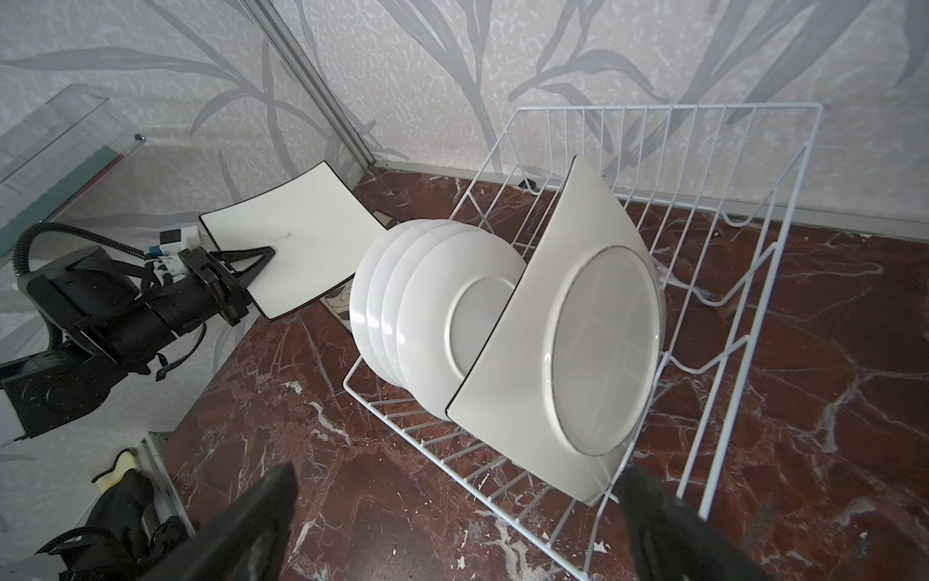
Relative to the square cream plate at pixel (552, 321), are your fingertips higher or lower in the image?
lower

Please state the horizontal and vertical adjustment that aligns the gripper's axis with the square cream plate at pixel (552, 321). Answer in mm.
right 70 / down 28

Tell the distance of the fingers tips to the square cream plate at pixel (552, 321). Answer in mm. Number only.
148

